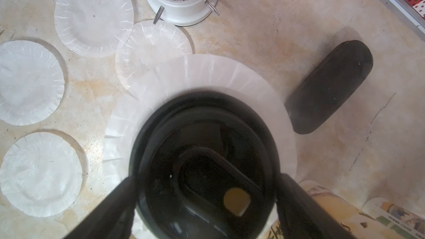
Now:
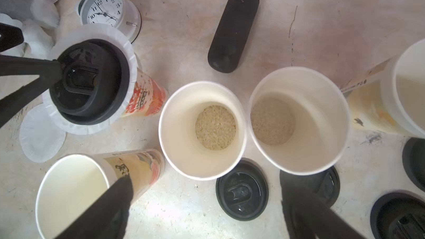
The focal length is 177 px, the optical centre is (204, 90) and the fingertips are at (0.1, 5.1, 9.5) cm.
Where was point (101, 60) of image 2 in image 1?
[254, 166]
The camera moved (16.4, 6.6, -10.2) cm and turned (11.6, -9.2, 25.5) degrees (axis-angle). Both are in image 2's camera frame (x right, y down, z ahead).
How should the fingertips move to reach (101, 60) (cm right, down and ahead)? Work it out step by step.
Same point in image 1: (254, 166)
Lens distortion: small
Without the rotation = (254, 166) rotated by (-11.6, 9.2, -25.5) degrees = (336, 177)
Parallax in x = 336 - 101 = 235 px
Pixels from centre = 336 - 204 = 132 px
Depth = (focal length * move right - pixels from centre * move ahead) / parallax = (177 * 16.4 - 132 * (-10.2)) / 235 = (2902.8 - (-1346.4)) / 235 = 4249.2 / 235 = 18.1 cm
Right of the camera ~ -10.6 cm
Down from the camera ~ -2.9 cm
From the fingertips = (right, down, depth) - fingertips = (-10.6, -2.9, 18.1) - (0.1, 5.1, 9.5) = (-10.7, -8.0, 8.6) cm
Between the fingers? no
